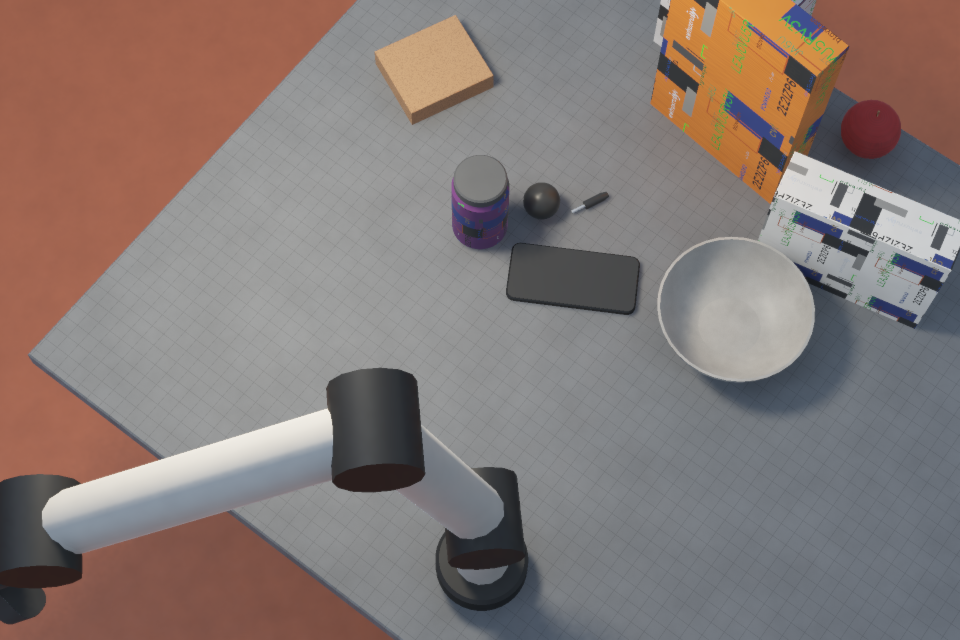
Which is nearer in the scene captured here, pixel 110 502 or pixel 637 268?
pixel 110 502

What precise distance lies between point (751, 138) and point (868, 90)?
3.813 ft

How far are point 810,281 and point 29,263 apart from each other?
1.453 meters

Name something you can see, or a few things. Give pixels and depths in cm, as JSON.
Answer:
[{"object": "phone", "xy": [573, 278], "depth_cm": 192.4}, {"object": "plug", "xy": [592, 201], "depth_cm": 196.0}]

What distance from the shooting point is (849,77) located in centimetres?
298.7

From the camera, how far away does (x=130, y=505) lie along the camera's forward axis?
1.409 meters

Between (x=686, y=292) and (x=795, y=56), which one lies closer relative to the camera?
(x=795, y=56)

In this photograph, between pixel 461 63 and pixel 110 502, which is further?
pixel 461 63

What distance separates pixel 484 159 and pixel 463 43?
22.6 centimetres

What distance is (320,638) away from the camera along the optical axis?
259.5 centimetres

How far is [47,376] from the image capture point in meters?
2.759

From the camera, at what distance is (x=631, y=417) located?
1.868 meters

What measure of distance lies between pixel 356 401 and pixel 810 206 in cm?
66.0

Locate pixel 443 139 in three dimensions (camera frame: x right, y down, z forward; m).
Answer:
(-0.043, -0.213, 2.003)

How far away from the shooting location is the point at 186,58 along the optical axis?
2.994 m

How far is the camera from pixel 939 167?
78.42 inches

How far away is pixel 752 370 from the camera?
187.2 cm

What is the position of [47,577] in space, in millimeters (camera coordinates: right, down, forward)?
(-372, 221, 1456)
